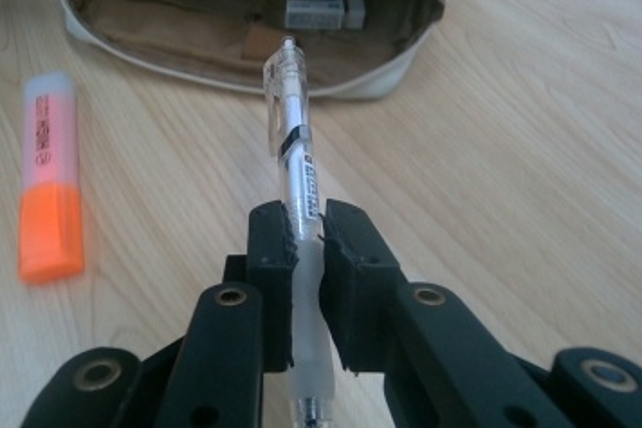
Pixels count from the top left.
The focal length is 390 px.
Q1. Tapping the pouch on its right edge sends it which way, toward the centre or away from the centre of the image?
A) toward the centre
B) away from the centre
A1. B

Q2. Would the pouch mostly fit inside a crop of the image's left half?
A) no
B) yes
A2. B

